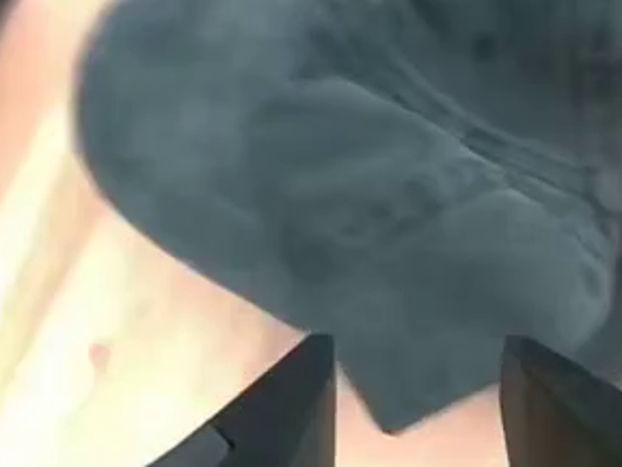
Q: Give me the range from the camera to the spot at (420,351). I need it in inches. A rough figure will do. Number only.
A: 8
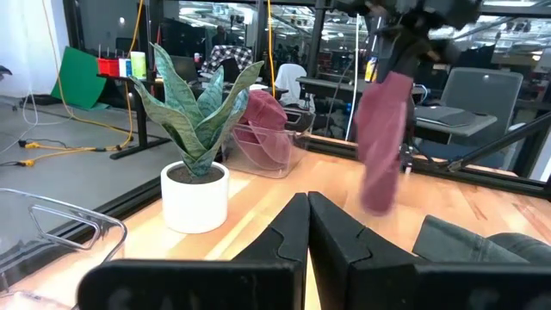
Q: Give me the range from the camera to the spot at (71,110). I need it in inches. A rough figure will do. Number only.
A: 150
